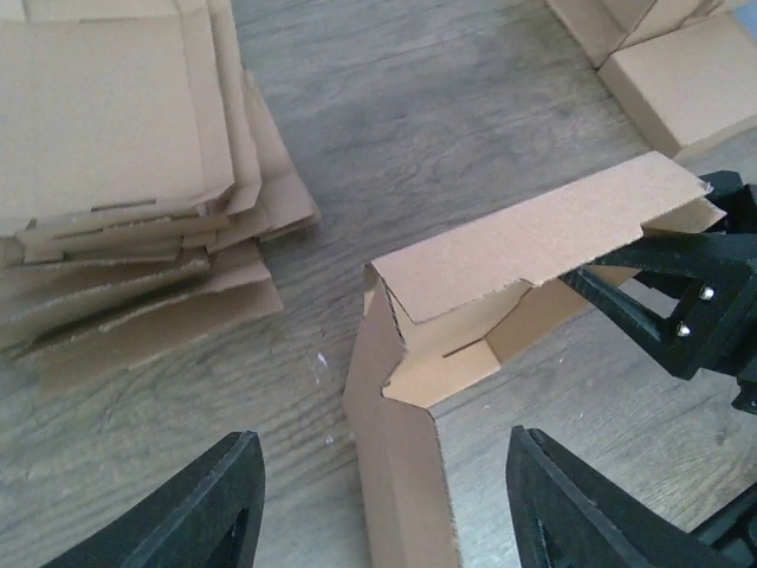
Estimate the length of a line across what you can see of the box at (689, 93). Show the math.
Real size ≈ 14.3 cm
Edge pixels: (668, 34), (709, 147)
Size in pixels = sqrt((709 - 668)^2 + (147 - 34)^2) = 120 px
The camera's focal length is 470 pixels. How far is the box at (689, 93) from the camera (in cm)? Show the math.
Distance from the camera = focal length * real size / size in pixels = 470 * 14.3 / 120 = 56.0 cm
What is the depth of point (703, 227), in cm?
18.8
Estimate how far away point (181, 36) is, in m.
0.435
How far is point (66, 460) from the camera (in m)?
0.327
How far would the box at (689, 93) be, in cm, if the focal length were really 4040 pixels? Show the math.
Distance from the camera = focal length * real size / size in pixels = 4040 * 14.3 / 120 = 481.4 cm
